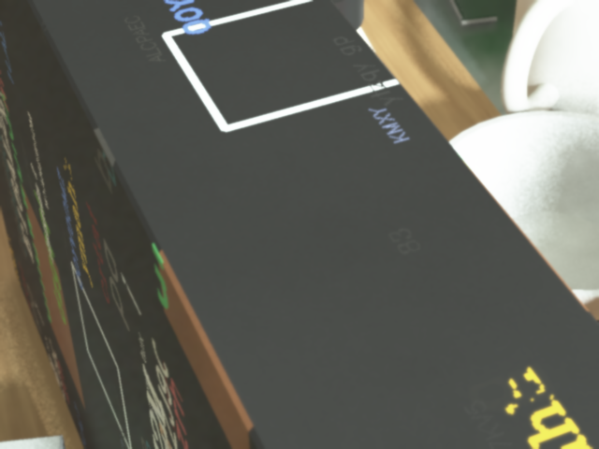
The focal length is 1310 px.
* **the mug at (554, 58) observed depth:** 53.9 centimeters
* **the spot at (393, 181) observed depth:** 22.3 centimeters
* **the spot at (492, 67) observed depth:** 60.5 centimeters
